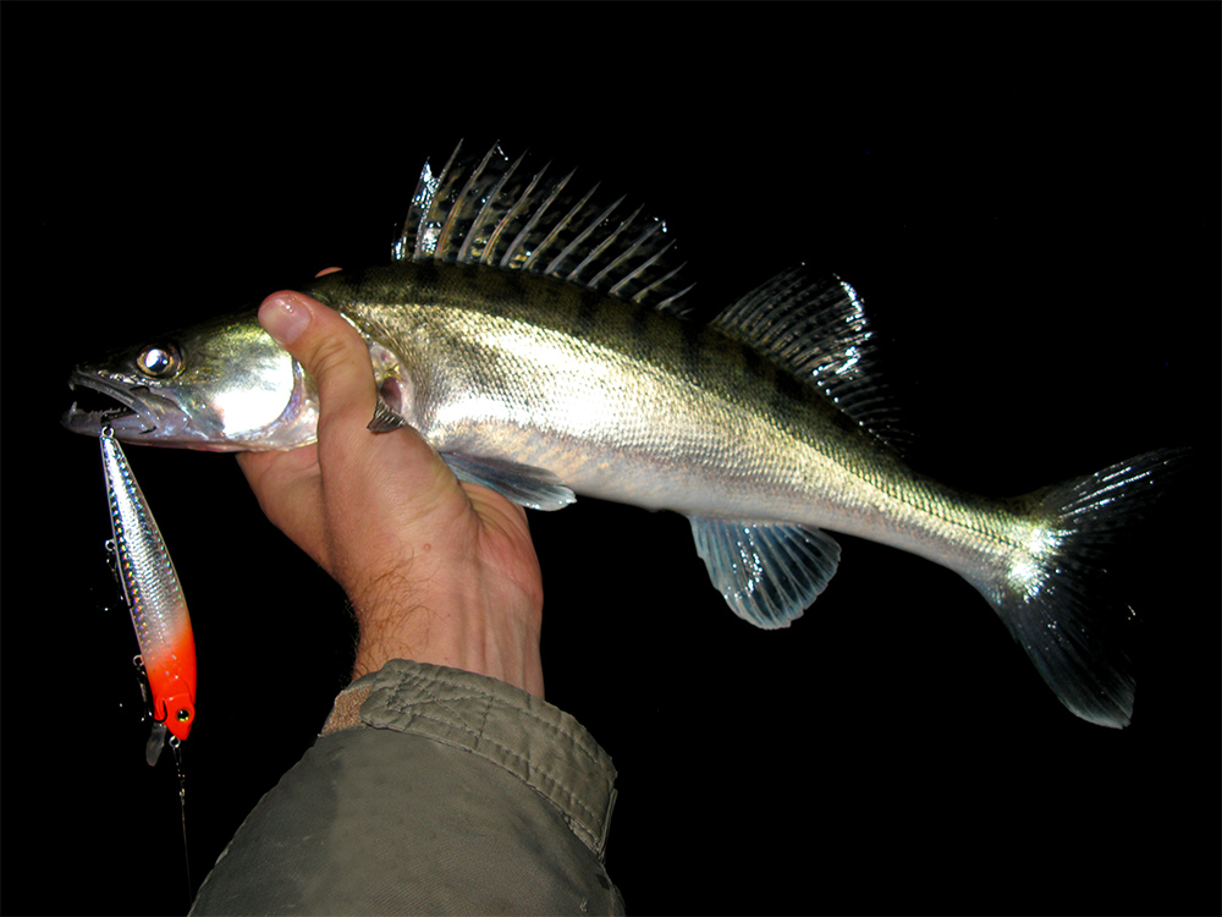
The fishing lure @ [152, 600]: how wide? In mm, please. I'd estimate 20 mm.
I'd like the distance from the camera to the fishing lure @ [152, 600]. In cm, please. The depth is 28.2 cm.
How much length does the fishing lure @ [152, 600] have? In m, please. I'd say 0.120 m.
